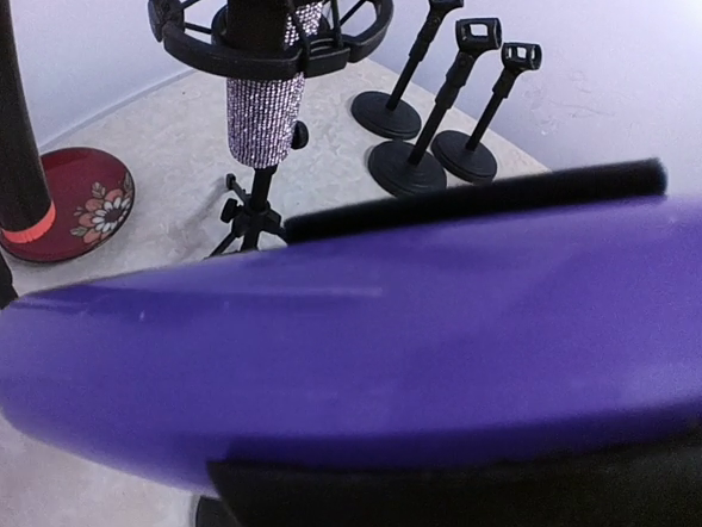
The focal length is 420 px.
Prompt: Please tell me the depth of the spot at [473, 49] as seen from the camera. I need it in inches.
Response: 16.1 inches

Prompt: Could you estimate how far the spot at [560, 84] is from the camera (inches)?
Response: 26.8 inches

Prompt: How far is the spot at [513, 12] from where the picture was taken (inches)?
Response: 25.3 inches

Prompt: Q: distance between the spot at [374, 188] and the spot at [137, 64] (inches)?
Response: 14.9 inches

